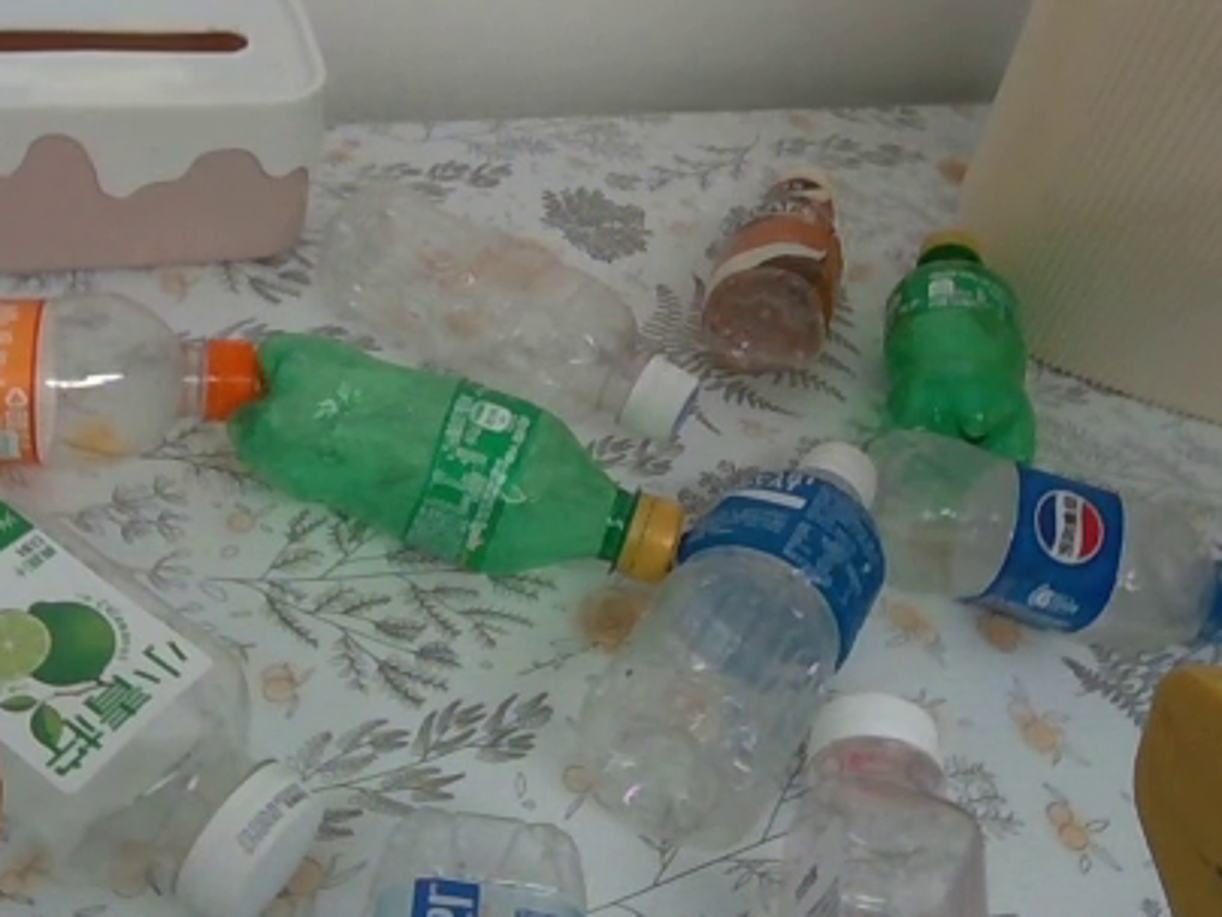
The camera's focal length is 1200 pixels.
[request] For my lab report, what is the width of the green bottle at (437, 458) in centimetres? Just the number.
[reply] 6.0
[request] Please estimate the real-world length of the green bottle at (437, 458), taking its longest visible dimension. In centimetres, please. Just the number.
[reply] 15.6
